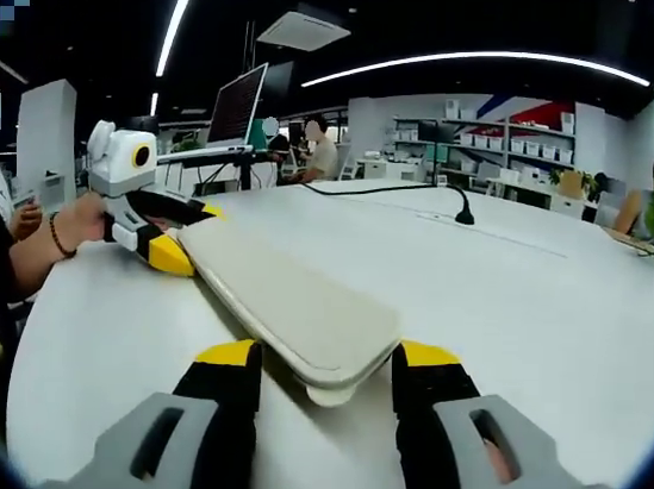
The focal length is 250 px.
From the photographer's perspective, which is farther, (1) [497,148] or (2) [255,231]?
(1) [497,148]

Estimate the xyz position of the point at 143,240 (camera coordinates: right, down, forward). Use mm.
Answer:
(-164, -1, 181)

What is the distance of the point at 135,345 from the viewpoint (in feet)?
0.365

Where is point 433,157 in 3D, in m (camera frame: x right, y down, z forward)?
(1.665, -1.348, 3.517)

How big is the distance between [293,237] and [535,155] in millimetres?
4786

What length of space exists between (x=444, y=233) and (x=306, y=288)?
0.912 ft

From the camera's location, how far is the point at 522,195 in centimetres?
245.3

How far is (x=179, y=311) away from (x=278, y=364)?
8.7 centimetres

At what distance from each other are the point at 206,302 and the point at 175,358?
0.059 meters

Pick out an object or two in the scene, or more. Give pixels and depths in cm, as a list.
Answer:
- square vent [303,31]: 223.2 cm
- tilted monitor [242,106]: 60.4 cm

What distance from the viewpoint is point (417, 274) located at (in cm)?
22.3

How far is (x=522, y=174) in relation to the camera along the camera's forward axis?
208.5cm

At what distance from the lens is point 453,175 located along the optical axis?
4.223 meters

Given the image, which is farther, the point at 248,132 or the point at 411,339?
the point at 248,132

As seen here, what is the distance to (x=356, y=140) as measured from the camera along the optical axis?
5582 millimetres

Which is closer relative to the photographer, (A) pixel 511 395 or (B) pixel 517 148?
(A) pixel 511 395

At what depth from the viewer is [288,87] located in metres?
1.651

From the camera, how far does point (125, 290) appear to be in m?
0.162
